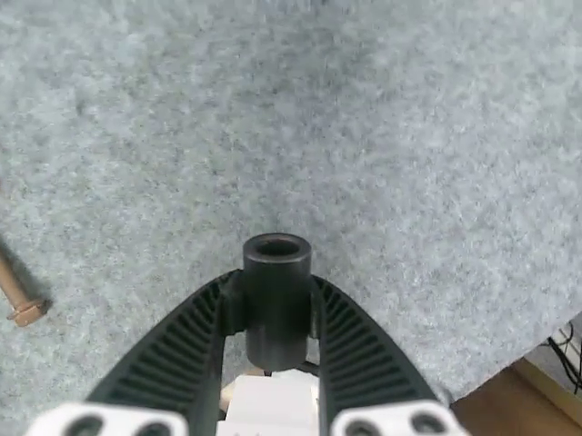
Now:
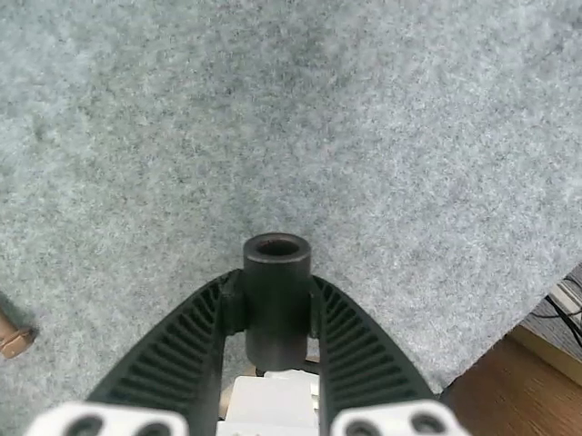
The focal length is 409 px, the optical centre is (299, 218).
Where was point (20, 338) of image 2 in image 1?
[35, 308]
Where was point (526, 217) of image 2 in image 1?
[548, 251]
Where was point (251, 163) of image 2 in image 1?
[287, 164]
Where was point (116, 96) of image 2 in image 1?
[162, 81]
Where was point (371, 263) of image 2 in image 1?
[392, 277]
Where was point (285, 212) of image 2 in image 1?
[313, 216]
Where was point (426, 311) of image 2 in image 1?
[439, 330]
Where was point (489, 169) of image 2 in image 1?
[519, 200]
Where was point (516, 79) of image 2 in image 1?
[557, 116]
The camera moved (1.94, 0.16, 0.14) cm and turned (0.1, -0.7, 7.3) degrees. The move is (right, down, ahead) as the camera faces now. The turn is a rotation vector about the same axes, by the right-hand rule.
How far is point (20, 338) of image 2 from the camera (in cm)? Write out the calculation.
Match in image 1: (35, 308)
Lens distortion: small
With the camera's turn undone = (35, 308) rotated by (-0.1, 0.7, -7.3) degrees = (55, 340)
Shift in x = 55 - 20 = 35 px
Pixels from centre = 55 - 299 = -244 px
Depth = (focal length × move right - pixels from centre × move ahead) / shift = (409 × 1.94 - (-244) × 0.14) / 35 = (793.46 - (-34.16)) / 35 = 827.62 / 35 = 23.6 cm
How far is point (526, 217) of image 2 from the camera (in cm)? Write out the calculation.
Match in image 1: (548, 251)
Lens distortion: small
With the camera's turn undone = (548, 251) rotated by (-0.1, 0.7, -7.3) degrees = (557, 219)
Shift in x = 557 - 526 = 31 px
Pixels from centre = 557 - 299 = 258 px
Depth = (focal length × move right - pixels from centre × move ahead) / shift = (409 × 1.94 - 258 × 0.14) / 31 = (793.46 - 36.12) / 31 = 757.34 / 31 = 24.4 cm
